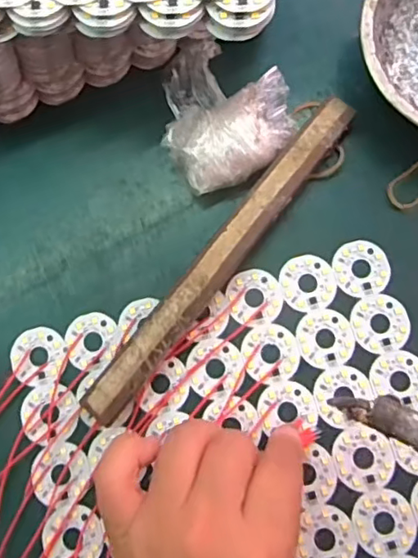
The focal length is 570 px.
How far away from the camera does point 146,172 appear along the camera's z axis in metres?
0.330

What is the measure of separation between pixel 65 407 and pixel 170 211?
0.122m

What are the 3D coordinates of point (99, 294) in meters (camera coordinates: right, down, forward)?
(-0.062, 0.007, 0.323)

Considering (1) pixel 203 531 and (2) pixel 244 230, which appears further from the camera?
(2) pixel 244 230

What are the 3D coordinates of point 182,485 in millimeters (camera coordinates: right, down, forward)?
(-12, 86, 257)

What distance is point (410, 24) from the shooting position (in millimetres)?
330

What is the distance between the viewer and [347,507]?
12.12 inches

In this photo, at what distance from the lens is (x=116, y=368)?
11.79 inches

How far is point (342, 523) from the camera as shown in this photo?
0.307 m

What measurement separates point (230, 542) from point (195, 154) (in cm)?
18.0

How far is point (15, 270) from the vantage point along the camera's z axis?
1.066ft

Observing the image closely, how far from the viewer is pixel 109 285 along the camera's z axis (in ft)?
1.060

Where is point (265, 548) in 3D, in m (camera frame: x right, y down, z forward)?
(0.021, 0.103, 0.240)

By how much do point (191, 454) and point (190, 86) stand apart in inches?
7.98

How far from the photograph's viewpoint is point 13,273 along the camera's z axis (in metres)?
0.325

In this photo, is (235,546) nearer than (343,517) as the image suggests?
Yes

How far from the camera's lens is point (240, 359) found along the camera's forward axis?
0.317m

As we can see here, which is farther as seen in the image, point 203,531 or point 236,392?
point 236,392

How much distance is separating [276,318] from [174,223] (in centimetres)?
7.8

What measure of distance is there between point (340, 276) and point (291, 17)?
0.538 feet
